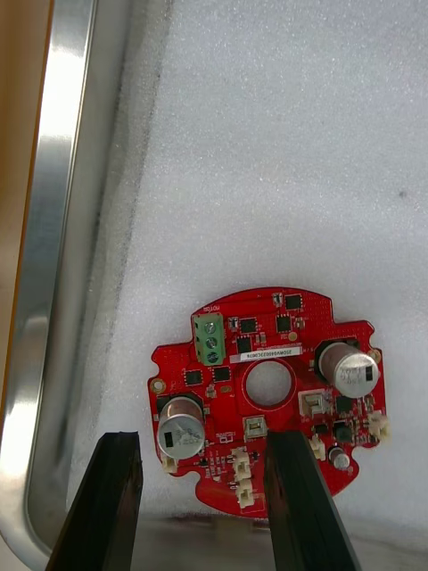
> Which of the surface at <399, 277> or the surface at <168, 20> is the shorter distance from the camera?
A. the surface at <399, 277> B. the surface at <168, 20>
B.
> The surface at <211, 316> is less than 8 centimeters from camera, true?
A. Yes B. No
B.
> If I'm looking through this camera, how far away is the surface at <284, 204>?
A. 6.8 centimeters B. 12.9 centimeters
B.
> how about the surface at <324, 352>, is it farther than 30 centimeters from the camera
A. Yes B. No
B.
> What's the straight distance from the surface at <399, 277> over to the surface at <211, 316>?
A. 7.6 centimeters B. 15.1 centimeters
A.
> The surface at <381, 40> — depth?
A. 33.9 centimeters B. 16.9 centimeters C. 11.9 centimeters D. 23.9 centimeters
C.
> i need the depth for the surface at <390, 183>
A. 8.3 centimeters B. 20.2 centimeters C. 12.9 centimeters
C.
